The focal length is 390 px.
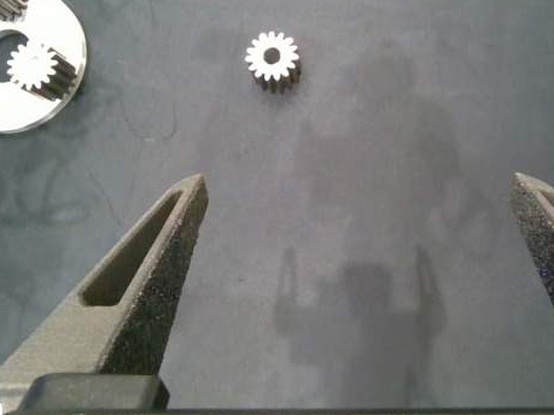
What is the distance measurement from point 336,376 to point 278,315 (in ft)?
0.21

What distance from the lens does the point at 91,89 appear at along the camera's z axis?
36.8cm

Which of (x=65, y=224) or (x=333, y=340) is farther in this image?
(x=65, y=224)

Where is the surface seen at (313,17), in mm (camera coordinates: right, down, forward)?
(32, -167, 341)

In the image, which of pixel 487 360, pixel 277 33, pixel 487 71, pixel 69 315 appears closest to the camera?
pixel 69 315

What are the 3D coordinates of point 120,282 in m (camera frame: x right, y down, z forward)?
(-0.035, 0.017, 0.093)

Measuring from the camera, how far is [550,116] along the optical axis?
29.7 centimetres

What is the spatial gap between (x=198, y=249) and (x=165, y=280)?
0.24 metres

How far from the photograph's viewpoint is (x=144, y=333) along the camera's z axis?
3.33 inches

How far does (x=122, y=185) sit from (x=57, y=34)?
15.2 centimetres

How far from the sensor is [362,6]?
13.18 inches

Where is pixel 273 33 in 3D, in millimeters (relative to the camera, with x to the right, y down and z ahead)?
(-2, -141, 317)

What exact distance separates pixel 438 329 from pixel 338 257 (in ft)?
0.31

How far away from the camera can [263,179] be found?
0.33 meters

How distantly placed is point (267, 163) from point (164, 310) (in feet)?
0.80

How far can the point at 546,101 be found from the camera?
0.30 metres

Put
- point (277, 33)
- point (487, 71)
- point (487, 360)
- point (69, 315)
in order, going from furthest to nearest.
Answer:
1. point (277, 33)
2. point (487, 71)
3. point (487, 360)
4. point (69, 315)

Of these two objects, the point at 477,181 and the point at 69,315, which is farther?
the point at 477,181

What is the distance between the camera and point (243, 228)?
0.33m

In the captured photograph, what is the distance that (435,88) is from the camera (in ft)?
1.03

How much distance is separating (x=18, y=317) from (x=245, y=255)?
198 millimetres

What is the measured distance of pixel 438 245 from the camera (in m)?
0.30

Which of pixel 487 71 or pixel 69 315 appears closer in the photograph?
pixel 69 315
